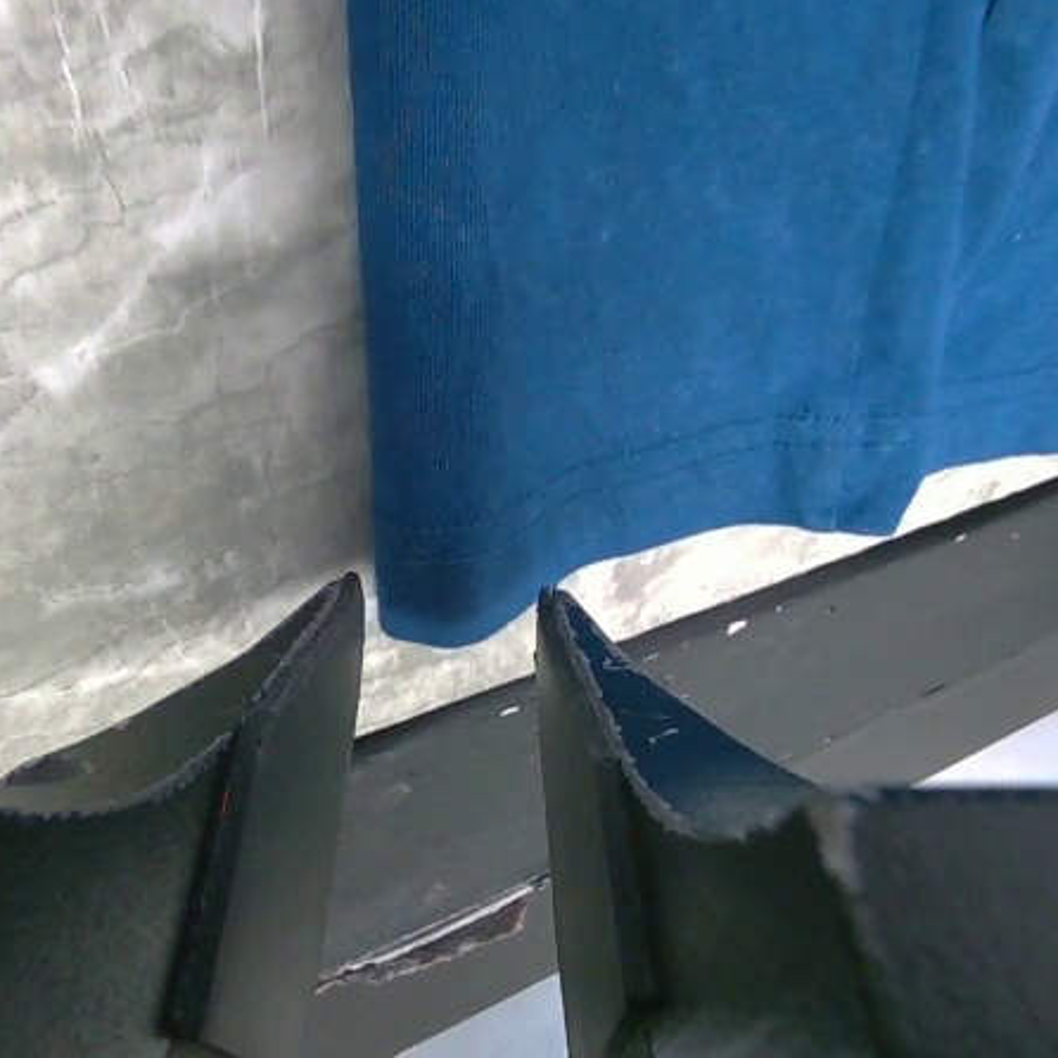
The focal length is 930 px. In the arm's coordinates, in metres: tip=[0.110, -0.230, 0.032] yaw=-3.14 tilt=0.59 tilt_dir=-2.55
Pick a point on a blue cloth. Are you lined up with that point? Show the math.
Blue cloth: pixel (786, 217)
Going straight down, the gripper lands at: (408, 554)
Error right in the image ≈ 0.076 m
Error up in the image ≈ 0.049 m
Image right, in the arm's axes = (cos(yaw), sin(yaw)) = (cos(-3.14), sin(-3.14)) = (-1.000, -0.002)
Image up, in the arm's axes = (-sin(yaw), cos(yaw)) = (0.002, -1.000)
Move = error right × image right + error up × image up = 0.076 × (-1.000, -0.002) + 0.049 × (0.002, -1.000) = (-0.076, -0.049) m
Target = tip + move = (0.110, -0.230) + (-0.076, -0.049) = (0.034, -0.279) m
Distance to move = √((-0.076)² + (-0.049)²) = 0.090 m
Lined up (within 0.02 m)? 0.090 ≥ 0.02, so no
